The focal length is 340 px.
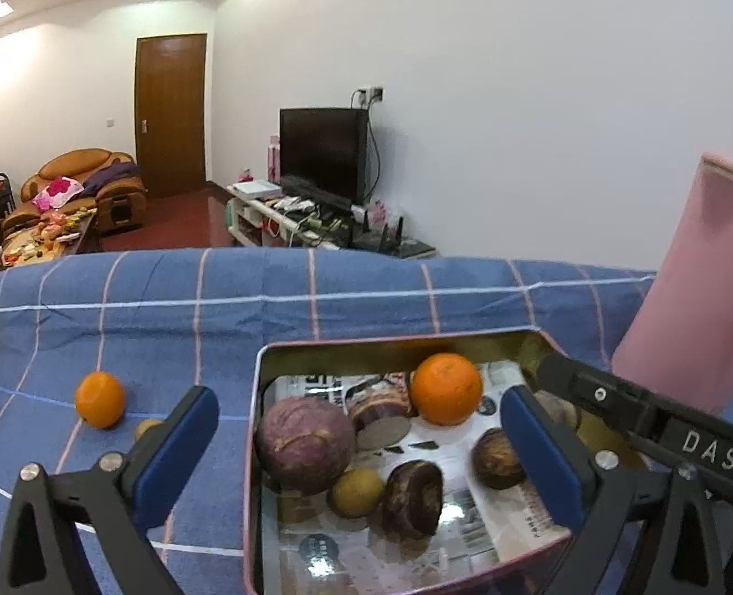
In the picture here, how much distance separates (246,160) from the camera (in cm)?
281.2

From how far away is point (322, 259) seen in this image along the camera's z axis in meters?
0.27

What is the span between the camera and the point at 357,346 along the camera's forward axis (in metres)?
0.21

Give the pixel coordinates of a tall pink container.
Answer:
(700,302)

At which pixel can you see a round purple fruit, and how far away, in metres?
(303, 445), 0.139 metres

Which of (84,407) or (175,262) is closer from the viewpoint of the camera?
(84,407)

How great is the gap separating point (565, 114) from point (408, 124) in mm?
702

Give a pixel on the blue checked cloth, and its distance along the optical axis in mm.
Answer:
(173, 322), 227 mm

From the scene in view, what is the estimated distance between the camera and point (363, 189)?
4.883ft

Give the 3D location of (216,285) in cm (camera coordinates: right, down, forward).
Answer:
(-11.5, -0.9, 24.3)

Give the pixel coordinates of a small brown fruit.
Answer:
(145, 427)

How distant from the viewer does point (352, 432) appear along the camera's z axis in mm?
160

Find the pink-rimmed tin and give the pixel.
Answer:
[252, 468]

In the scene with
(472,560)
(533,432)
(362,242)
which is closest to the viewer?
(533,432)

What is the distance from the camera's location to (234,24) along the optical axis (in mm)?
2434

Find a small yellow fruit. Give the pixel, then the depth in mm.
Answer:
(354, 491), 145 mm

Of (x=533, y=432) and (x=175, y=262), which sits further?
(x=175, y=262)

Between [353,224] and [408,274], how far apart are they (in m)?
1.20

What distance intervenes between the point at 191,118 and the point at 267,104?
1.92 meters

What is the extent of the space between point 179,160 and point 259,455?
14.606 feet

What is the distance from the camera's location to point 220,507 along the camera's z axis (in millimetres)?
145

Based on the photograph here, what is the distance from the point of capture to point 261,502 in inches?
5.92

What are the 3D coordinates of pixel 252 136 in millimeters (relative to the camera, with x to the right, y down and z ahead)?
(-982, -1401, 2595)
